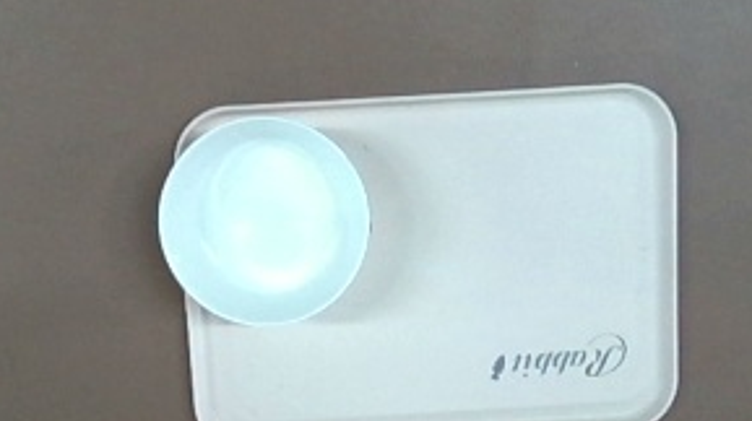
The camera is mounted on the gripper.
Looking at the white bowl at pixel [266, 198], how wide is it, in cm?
12.0 centimeters.
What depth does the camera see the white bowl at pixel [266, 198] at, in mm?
606 millimeters.
